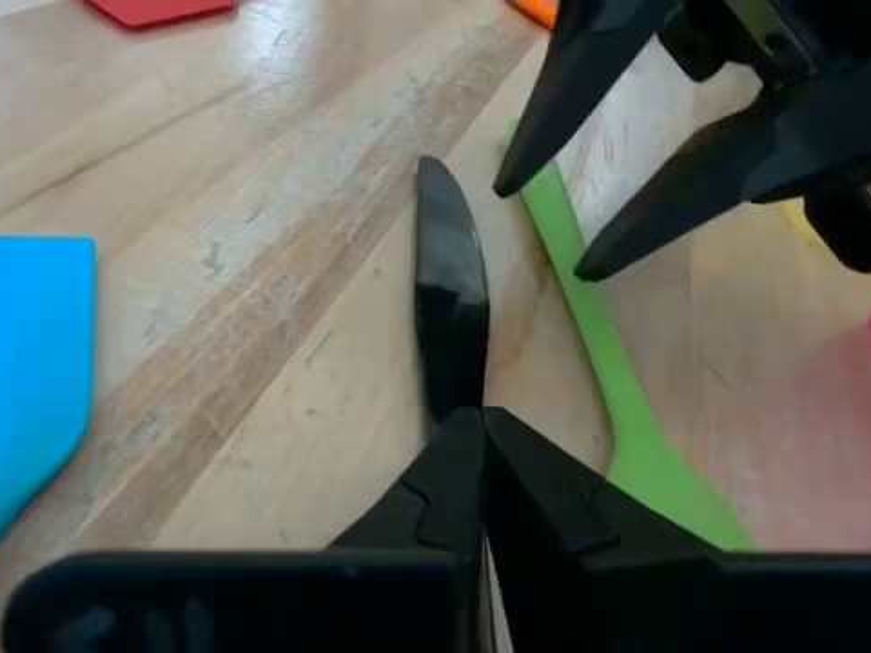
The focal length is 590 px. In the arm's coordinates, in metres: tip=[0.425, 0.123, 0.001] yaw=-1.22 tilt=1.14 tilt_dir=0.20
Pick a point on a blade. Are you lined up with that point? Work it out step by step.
Blade: pixel (450, 300)
Going straight down, the gripper lands at: (469, 439)
Error right in the image ≈ -0.005 m
Error up in the image ≈ 0.034 m
Image right, in the arm's axes = (cos(yaw), sin(yaw)) = (cos(-1.22), sin(-1.22)) = (0.344, -0.939)
Image up, in the arm's axes = (-sin(yaw), cos(yaw)) = (0.939, 0.344)
Move = error right * image right + error up * image up = -0.005 * (0.344, -0.939) + 0.034 * (0.939, 0.344) = (0.030, 0.016) m
Target = tip + move = (0.425, 0.123) + (0.030, 0.016) = (0.455, 0.139) m
Distance to move = sqrt(0.030^2 + 0.016^2) = 0.034 m
Lined up (within 0.02 m)? 0.034 >= 0.02, so no
